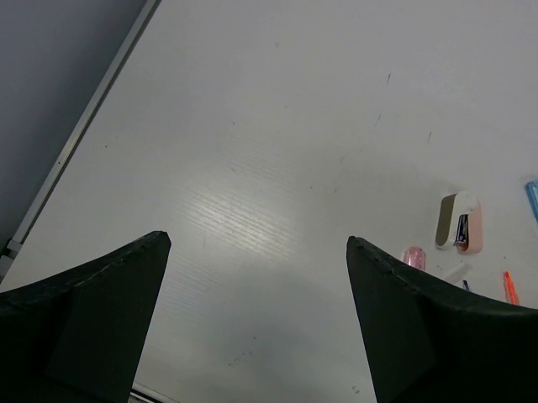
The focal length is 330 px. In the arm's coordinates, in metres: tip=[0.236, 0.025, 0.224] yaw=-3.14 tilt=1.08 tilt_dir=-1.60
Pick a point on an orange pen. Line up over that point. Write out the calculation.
Orange pen: pixel (513, 293)
Spot straight below the gripper: (252, 258)
Gap right in the picture ≈ 0.288 m
Gap up in the picture ≈ -0.036 m
Picture right, in the arm's axes = (cos(yaw), sin(yaw)) = (cos(-3.14), sin(-3.14)) = (-1.000, -0.002)
Picture up, in the arm's axes = (-sin(yaw), cos(yaw)) = (0.002, -1.000)
Move = gap right · picture right + gap up · picture up = 0.288 · (-1.000, -0.002) + (-0.036) · (0.002, -1.000) = (-0.288, 0.035) m
New position = tip + move = (0.236, 0.025) + (-0.288, 0.035) = (-0.052, 0.060) m
Length of the move = √((-0.288)² + 0.035²) = 0.290 m
Already lined up (within 0.02 m)? 0.290 ≥ 0.02, so no
